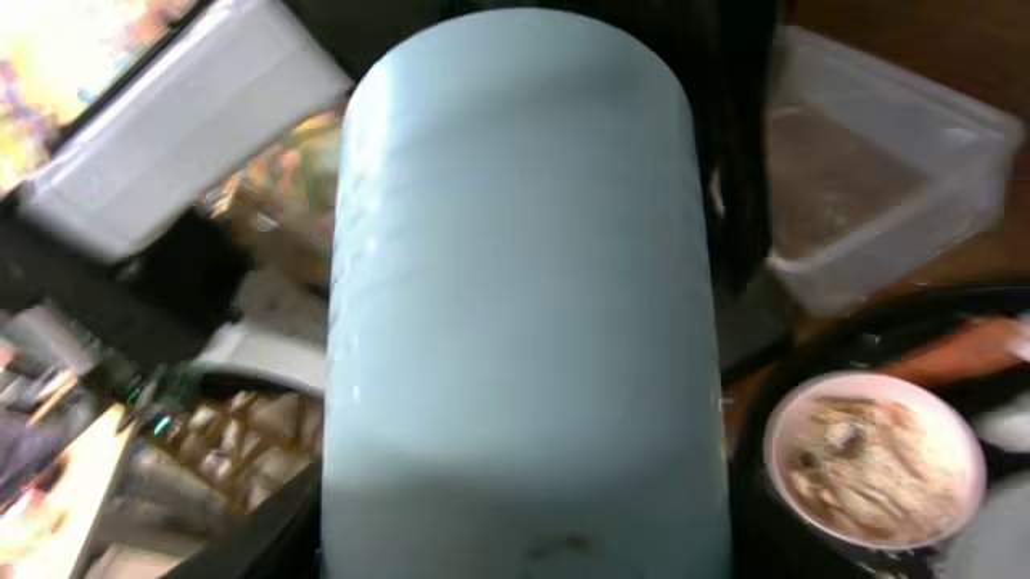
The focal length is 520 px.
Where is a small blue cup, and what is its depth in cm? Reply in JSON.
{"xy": [523, 290], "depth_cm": 7.4}
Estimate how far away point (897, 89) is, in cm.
45.6
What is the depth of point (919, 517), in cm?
33.8
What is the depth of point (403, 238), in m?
0.08
